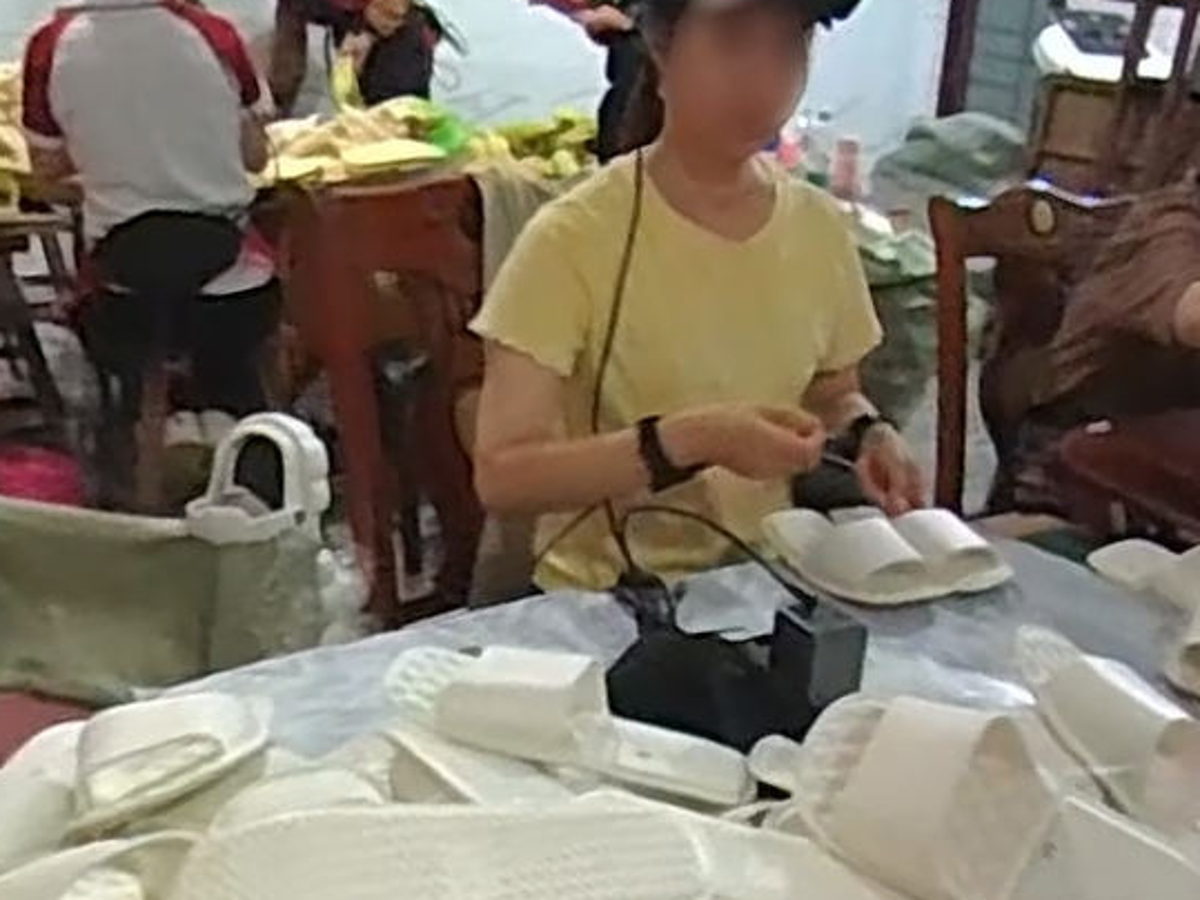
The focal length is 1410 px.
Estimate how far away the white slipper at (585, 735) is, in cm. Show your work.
Edge pixels: (386, 677), (756, 784)
Real span across the line of sight ≈ 23.9 cm
Span in pixels = √((756 - 386)² + (784 - 677)²) = 385 px
Distance = focal length · real span / span in pixels = 1410 · 23.9 / 385 = 87.5 cm
